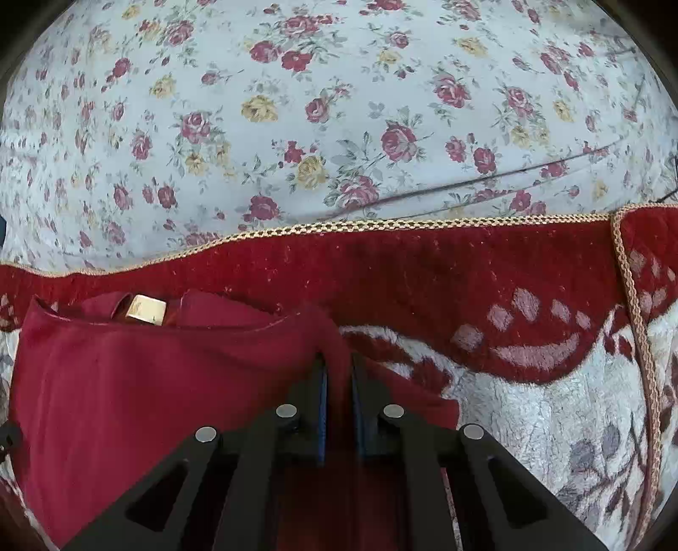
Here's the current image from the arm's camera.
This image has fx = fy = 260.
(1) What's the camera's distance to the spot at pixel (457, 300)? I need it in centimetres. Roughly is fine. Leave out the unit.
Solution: 16
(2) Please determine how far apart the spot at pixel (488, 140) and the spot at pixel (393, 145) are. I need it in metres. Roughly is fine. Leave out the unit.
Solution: 0.08
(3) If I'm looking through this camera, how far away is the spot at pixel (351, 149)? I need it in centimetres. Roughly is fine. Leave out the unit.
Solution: 17
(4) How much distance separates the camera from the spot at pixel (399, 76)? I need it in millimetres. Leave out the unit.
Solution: 135
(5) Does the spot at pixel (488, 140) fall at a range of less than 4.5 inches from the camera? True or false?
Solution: false
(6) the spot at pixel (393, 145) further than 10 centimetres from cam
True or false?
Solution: true
